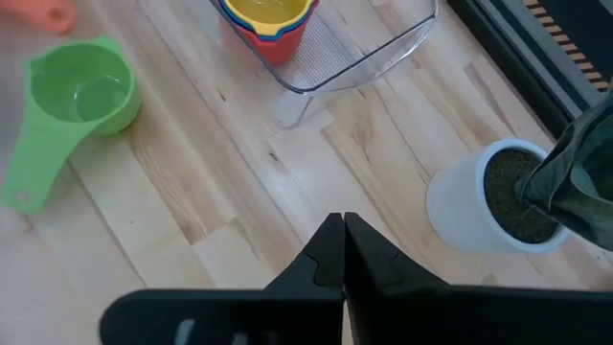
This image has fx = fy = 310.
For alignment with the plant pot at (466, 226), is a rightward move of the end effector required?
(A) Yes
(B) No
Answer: A
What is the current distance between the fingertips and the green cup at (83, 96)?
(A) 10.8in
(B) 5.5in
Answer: A
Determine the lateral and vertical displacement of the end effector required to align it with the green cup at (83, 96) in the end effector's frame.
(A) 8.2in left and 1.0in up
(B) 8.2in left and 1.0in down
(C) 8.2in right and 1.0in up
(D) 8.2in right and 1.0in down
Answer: A
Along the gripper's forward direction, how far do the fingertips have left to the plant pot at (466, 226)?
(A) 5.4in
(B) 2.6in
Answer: A
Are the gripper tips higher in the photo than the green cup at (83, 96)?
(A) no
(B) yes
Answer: A
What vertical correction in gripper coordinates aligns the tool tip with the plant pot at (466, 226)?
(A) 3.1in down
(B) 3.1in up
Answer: A
